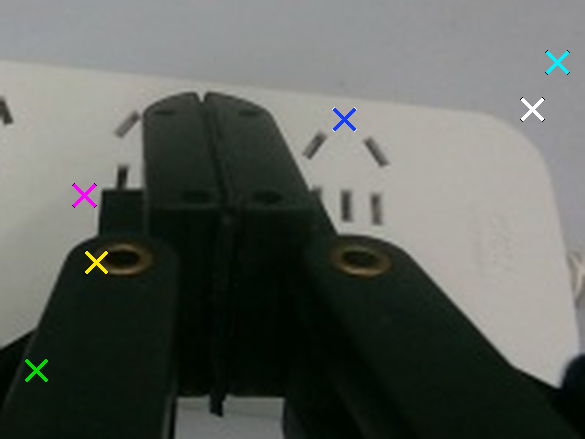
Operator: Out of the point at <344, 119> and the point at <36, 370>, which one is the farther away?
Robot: The point at <344, 119>.
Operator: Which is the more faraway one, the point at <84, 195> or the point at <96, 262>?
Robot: The point at <84, 195>.
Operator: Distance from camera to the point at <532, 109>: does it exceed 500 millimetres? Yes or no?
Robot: No.
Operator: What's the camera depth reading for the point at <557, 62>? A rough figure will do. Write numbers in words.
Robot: Two hundred twenty-six millimetres.
